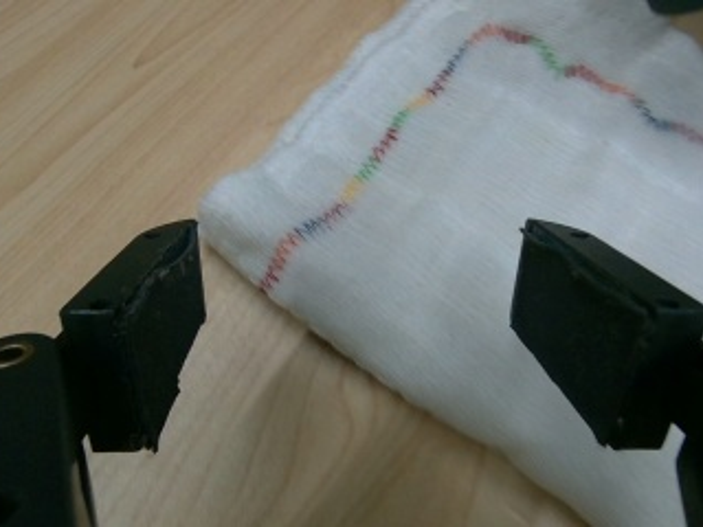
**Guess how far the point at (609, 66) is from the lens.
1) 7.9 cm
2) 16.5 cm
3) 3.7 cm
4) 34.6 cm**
2) 16.5 cm

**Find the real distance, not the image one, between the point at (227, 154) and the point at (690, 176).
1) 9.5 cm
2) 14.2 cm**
2) 14.2 cm

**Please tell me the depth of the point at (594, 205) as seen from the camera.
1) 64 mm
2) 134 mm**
2) 134 mm

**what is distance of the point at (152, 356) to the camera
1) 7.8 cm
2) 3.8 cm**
1) 7.8 cm

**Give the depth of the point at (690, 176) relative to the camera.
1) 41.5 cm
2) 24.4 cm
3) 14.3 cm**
3) 14.3 cm

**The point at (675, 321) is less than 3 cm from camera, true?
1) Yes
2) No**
2) No

